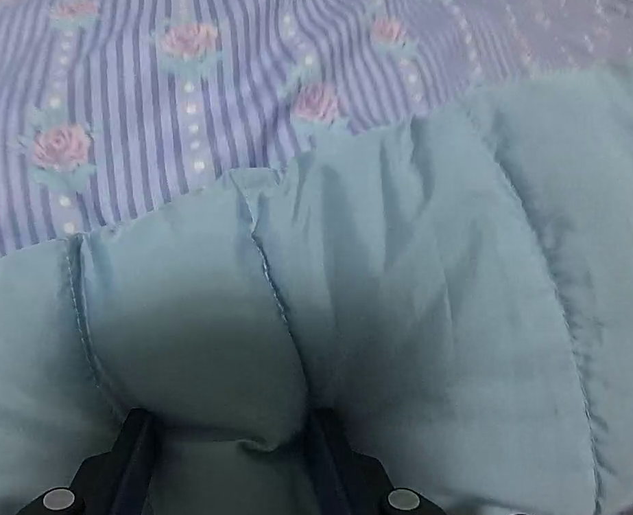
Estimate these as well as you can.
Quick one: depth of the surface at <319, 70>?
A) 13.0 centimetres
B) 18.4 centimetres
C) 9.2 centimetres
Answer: A)
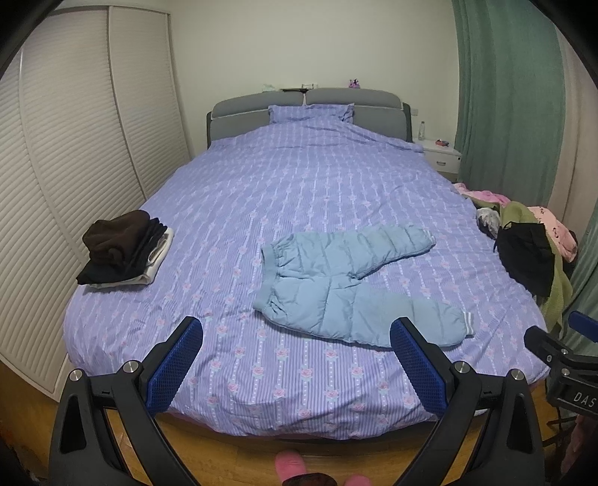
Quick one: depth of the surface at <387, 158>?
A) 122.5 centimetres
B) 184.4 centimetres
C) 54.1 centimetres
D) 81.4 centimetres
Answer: A)
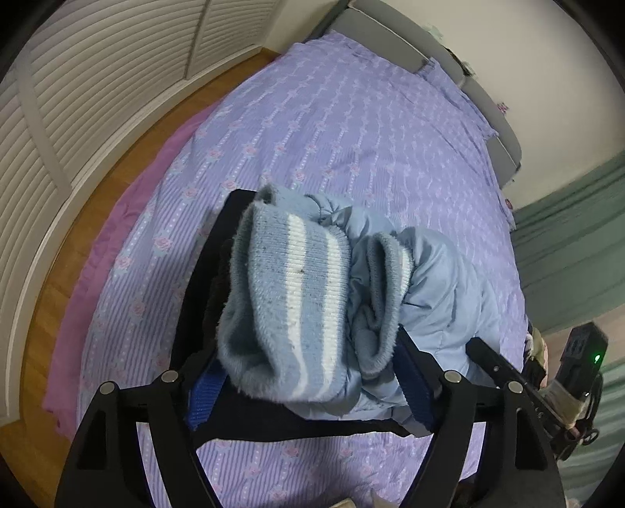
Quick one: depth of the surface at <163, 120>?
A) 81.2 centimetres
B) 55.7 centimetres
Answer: A)
